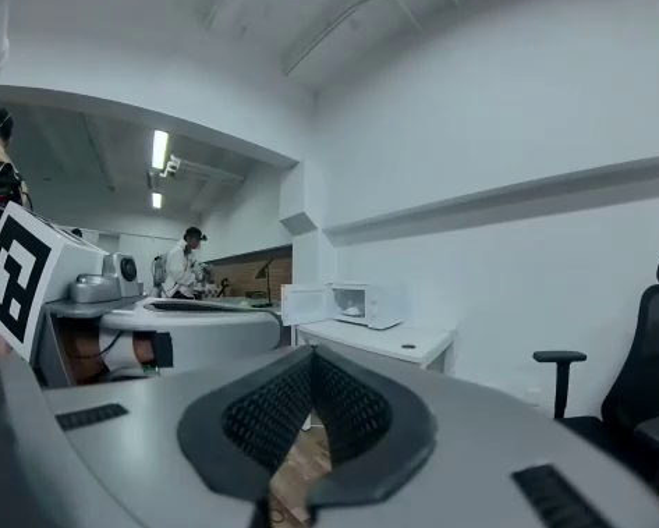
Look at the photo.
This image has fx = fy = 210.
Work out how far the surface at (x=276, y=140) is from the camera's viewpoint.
Approximately 169 cm

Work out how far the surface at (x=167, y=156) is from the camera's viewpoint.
Approximately 272 cm

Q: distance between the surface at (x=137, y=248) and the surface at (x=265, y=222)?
Approximately 464 cm

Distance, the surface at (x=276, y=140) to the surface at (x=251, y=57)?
Approximately 101 cm

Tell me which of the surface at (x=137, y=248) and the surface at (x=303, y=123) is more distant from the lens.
The surface at (x=137, y=248)

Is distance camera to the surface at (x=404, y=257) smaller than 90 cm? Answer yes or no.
No

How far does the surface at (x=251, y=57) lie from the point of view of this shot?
Approximately 146 cm

